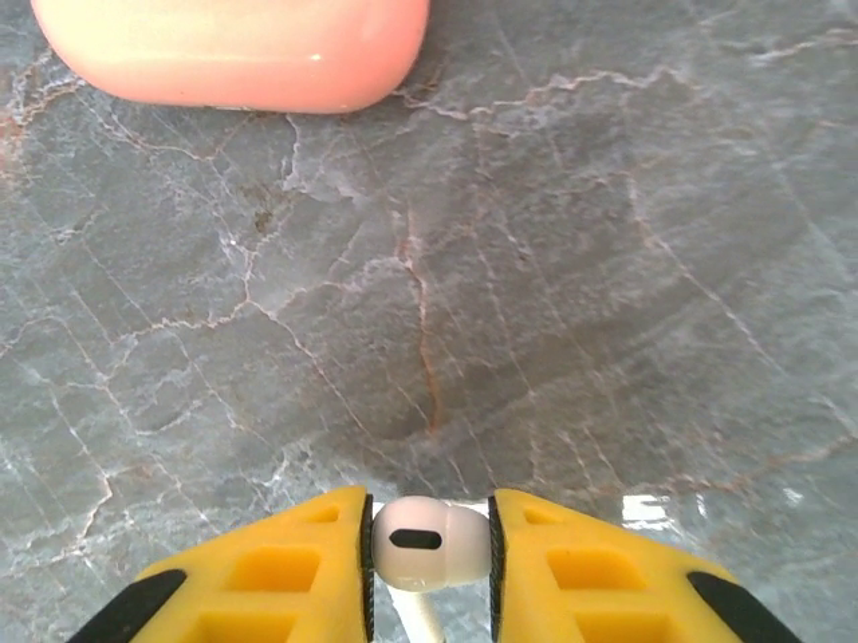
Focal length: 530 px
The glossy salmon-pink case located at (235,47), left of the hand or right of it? Left
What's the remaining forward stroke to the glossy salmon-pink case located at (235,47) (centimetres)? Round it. Approximately 1 centimetre
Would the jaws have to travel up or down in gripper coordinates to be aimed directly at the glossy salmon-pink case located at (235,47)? Up
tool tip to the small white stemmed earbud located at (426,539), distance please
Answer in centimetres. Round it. Approximately 1 centimetre
